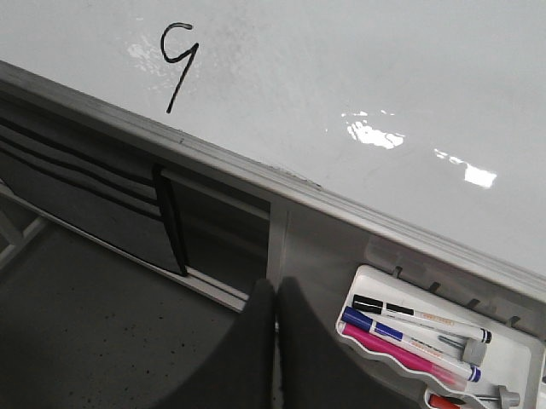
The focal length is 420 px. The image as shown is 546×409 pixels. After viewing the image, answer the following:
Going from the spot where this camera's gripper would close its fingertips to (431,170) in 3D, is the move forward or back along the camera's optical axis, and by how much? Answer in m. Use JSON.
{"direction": "forward", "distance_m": 0.200}

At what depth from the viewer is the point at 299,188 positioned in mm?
349

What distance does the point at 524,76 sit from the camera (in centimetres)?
28.8

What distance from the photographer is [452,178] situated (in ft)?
1.03

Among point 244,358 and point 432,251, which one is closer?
point 244,358

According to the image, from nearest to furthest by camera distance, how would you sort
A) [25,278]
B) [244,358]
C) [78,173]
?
[244,358] → [78,173] → [25,278]

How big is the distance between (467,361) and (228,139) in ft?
1.05

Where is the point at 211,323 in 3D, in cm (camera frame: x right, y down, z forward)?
(-17.6, 34.5, 112.9)

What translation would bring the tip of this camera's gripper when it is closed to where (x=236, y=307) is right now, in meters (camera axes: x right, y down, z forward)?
(-0.070, 0.163, 0.610)

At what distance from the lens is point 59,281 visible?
1190mm

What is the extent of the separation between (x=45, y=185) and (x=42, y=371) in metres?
0.62

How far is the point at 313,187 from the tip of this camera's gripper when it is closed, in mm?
235

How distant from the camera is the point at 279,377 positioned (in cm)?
10.2

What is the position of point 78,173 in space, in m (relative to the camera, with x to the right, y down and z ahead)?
(-0.277, -0.031, 0.589)

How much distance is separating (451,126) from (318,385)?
0.28 metres

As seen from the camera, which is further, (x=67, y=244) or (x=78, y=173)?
(x=67, y=244)

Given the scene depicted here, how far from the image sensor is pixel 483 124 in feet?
0.99

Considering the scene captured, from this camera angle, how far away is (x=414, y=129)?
31.6 centimetres

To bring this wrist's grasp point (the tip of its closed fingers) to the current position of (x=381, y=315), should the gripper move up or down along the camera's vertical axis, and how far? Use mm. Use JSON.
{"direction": "down", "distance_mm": 97}

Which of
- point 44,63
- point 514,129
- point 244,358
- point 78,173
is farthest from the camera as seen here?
point 78,173

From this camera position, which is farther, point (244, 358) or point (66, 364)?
point (66, 364)

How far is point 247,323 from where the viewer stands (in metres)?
0.09

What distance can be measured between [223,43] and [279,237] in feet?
0.75

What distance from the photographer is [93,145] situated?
523 mm

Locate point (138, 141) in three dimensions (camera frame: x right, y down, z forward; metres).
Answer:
(-0.131, -0.052, 0.399)

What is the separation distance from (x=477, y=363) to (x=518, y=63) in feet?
0.95
